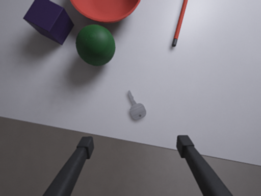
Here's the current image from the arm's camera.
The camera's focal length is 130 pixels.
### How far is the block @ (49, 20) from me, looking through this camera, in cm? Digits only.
18.6

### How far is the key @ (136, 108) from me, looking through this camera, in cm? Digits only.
21.9

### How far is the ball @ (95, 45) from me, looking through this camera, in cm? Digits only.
17.2

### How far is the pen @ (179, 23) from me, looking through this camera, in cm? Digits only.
22.9

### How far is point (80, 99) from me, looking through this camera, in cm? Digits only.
22.0

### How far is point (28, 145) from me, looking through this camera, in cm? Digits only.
92.6

